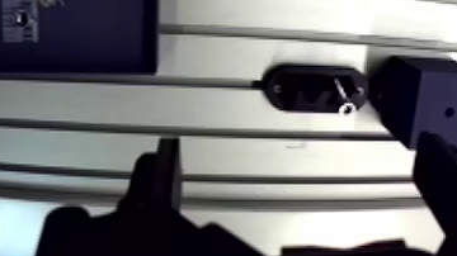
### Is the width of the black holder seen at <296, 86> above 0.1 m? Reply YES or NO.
NO

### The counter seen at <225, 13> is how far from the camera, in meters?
Roughly 0.448 m from the viewpoint.

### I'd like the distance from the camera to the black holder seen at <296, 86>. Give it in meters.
Close to 0.453 m.

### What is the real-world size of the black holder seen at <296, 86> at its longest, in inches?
Around 4.2 in, longest side.

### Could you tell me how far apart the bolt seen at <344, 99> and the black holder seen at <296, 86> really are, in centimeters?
Roughly 4.8 cm.

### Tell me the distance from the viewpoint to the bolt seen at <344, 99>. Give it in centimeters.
Around 45.1 cm.

